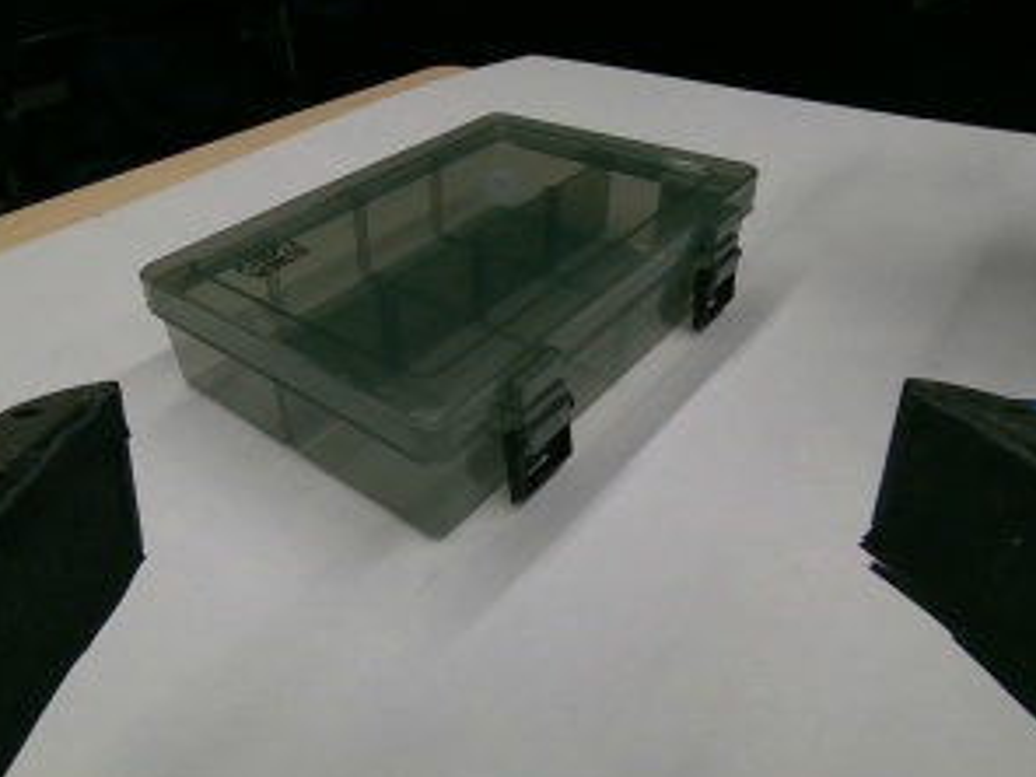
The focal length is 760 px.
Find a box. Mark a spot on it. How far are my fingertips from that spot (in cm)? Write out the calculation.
Where the fingertips would meet: pixel (518, 419), depth ≈ 11.2 cm
Box: pixel (411, 316), depth ≈ 26.8 cm
Ahead = object depth - fingertip depth = 26.8 - 11.2 = 15.6 cm
Right of the fingertips ≈ -2.4 cm
Down from the fingertips ≈ -3.3 cm
Straight-line distance = √(ahead² + right² + down²) = √(15.6² + (-2.4)² + (-3.3)²) = 16.1 cm
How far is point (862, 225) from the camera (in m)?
0.365
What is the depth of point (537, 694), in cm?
17.8
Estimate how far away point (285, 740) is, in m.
0.172
